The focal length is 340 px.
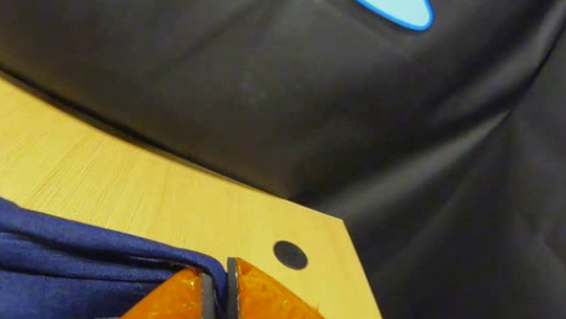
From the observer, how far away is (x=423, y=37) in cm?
44.0

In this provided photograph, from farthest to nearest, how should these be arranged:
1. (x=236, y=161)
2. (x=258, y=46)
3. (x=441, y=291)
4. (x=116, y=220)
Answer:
(x=441, y=291) > (x=236, y=161) > (x=258, y=46) > (x=116, y=220)

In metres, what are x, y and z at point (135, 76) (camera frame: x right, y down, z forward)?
(-0.188, -0.119, 0.388)

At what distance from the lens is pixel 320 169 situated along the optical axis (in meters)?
0.547

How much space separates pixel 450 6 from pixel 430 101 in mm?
174

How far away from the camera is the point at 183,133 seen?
0.455 metres

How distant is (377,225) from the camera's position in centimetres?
66.9

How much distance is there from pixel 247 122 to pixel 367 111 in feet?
0.598

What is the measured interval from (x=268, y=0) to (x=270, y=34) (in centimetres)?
4.9

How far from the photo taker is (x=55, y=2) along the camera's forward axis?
0.301 meters

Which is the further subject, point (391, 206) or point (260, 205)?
point (391, 206)

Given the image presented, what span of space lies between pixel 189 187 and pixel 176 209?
0.057 m

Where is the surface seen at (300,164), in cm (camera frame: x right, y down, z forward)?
(2.8, 0.9, 53.0)

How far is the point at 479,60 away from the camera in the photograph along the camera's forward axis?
0.482 meters

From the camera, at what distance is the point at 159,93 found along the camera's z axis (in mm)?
410

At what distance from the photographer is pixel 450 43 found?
0.453 meters

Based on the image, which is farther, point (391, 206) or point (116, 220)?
point (391, 206)

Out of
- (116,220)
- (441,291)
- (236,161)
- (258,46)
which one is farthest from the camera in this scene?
(441,291)

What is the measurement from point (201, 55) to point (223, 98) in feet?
0.237

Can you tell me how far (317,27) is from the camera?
405 millimetres

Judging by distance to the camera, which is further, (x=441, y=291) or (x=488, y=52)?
(x=441, y=291)

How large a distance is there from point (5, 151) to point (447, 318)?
84.9 centimetres

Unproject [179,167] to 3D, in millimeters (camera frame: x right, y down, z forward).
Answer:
(-148, 15, 471)
